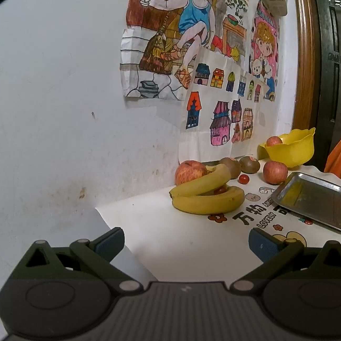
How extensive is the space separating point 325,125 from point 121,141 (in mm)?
983

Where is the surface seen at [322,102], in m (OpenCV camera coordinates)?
(0.761, -0.362, 0.718)

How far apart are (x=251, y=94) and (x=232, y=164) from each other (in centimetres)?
24.9

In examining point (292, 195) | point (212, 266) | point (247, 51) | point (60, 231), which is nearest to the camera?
point (212, 266)

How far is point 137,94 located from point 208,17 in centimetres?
25.8

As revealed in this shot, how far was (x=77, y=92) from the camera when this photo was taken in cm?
23.6

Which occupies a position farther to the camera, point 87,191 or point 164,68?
point 164,68

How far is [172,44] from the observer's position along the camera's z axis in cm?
30.5

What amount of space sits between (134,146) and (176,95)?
12.7cm

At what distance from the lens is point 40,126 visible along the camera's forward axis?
214mm

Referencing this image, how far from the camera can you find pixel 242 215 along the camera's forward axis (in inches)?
12.31

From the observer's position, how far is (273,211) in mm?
326

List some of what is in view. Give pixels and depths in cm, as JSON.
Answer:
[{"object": "cherry tomato", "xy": [243, 179], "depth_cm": 44.1}, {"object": "white wall", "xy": [54, 118], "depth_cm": 22.4}, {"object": "steel tray", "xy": [316, 202], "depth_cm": 36.3}, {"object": "apple", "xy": [189, 171], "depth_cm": 36.1}, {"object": "yellow bowl", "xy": [290, 152], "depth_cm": 52.7}]

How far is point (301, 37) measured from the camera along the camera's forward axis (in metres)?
0.546

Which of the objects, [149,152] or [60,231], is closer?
[60,231]

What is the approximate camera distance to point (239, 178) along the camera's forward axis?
44.6 centimetres

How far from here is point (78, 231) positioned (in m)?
0.294

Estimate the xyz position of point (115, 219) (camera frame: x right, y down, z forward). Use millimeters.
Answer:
(-84, 72, 280)
